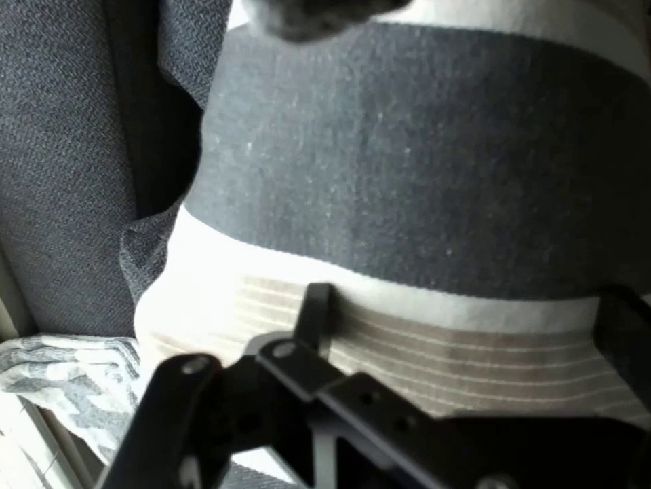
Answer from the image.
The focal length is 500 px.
does the camera sit more than 60 mm from the spot at pixel (445, 32)
Yes or no?

Yes.

please estimate depth for the spot at pixel (323, 265)
(in mm) Leave out the unit.

150

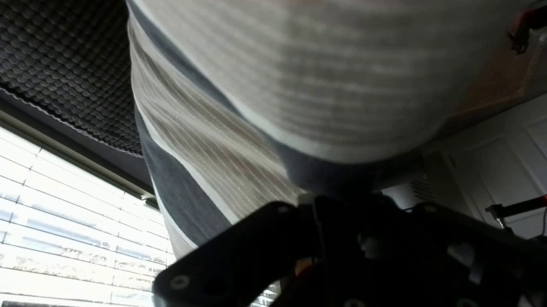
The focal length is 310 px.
does the camera sit more than 400 mm from the spot at pixel (42, 250)
Yes or no?

Yes.

please estimate depth for the spot at pixel (91, 258)
(in mm) Leave out the unit.

795

